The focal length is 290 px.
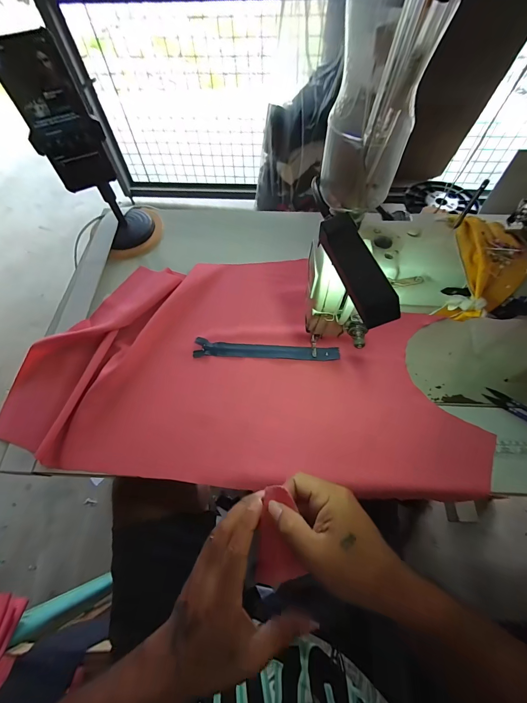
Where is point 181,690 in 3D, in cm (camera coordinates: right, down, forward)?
(-6.5, 27.0, 22.9)

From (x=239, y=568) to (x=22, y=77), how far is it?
1.974ft

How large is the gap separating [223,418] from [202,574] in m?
0.20

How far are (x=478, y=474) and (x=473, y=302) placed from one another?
0.815 ft

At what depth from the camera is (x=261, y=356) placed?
0.47 metres

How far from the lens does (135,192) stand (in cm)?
178.0

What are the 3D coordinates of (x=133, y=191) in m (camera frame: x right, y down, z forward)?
(-0.800, -0.980, 1.772)

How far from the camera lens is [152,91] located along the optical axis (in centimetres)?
136.6

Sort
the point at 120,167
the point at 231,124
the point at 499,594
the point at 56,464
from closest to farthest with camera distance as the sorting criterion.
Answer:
1. the point at 56,464
2. the point at 499,594
3. the point at 231,124
4. the point at 120,167

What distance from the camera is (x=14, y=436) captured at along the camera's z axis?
40.1 cm

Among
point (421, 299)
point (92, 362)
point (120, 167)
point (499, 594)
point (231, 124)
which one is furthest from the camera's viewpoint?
point (120, 167)

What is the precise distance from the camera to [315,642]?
35.3cm

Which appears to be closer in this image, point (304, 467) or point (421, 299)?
point (421, 299)

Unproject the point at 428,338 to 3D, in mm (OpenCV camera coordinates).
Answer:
(276, -21, 480)

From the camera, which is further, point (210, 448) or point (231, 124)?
point (231, 124)

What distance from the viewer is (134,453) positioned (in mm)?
391

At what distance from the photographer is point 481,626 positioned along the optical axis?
29.7cm

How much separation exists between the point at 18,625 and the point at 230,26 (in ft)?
6.44

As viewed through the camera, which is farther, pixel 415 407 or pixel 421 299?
pixel 415 407

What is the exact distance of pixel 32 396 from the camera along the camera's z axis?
1.401 ft

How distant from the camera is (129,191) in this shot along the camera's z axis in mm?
1754

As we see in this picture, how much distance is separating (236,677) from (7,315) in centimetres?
173.3

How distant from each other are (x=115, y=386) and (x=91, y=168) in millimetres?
353
